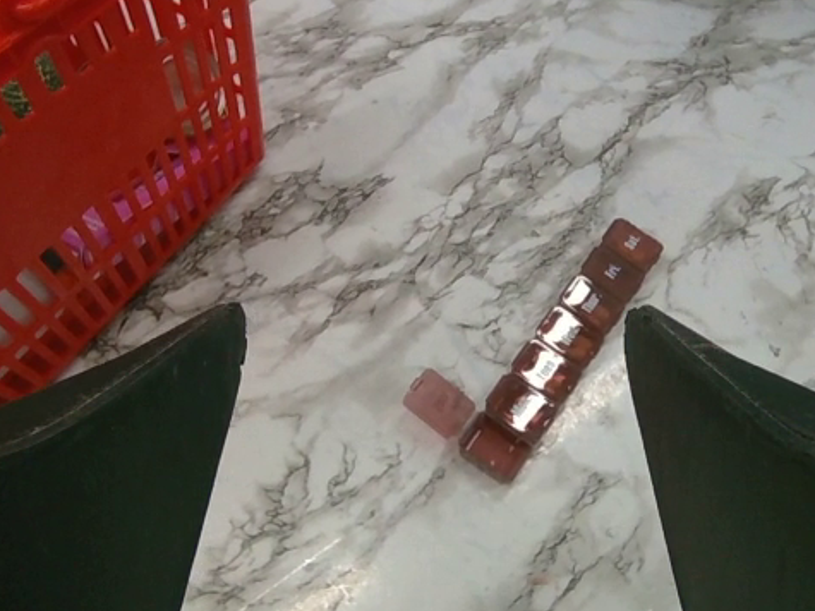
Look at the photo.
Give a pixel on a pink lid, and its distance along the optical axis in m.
(440, 402), 0.400 metres
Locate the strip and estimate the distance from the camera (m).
(570, 328), 0.432 metres
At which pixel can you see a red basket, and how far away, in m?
(167, 108), 0.379 metres
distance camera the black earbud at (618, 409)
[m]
black earbud not visible
